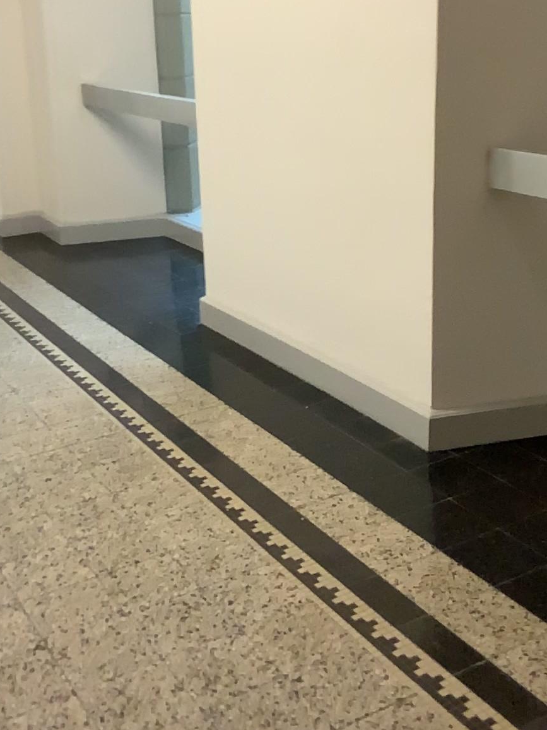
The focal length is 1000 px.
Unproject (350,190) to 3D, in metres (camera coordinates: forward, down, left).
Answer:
(3.35, -0.59, -0.26)

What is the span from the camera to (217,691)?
7.20 ft

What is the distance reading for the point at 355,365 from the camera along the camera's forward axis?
11.6 ft

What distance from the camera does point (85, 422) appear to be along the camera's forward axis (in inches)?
140

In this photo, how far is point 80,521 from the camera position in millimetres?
2894

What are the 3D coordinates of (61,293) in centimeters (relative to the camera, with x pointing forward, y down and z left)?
(493, -35, 104)

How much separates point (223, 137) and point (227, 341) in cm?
86

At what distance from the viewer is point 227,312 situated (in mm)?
4303

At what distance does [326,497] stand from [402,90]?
4.06ft

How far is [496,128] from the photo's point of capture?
117 inches

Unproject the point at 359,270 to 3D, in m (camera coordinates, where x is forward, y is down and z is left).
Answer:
(3.40, -0.32, -0.29)

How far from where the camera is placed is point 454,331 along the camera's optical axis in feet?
10.3

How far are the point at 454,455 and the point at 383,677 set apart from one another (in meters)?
1.12

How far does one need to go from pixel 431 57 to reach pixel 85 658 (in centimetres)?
185

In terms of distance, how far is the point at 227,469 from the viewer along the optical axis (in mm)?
3168

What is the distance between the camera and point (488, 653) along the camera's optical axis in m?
2.28

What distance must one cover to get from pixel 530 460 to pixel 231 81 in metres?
1.85
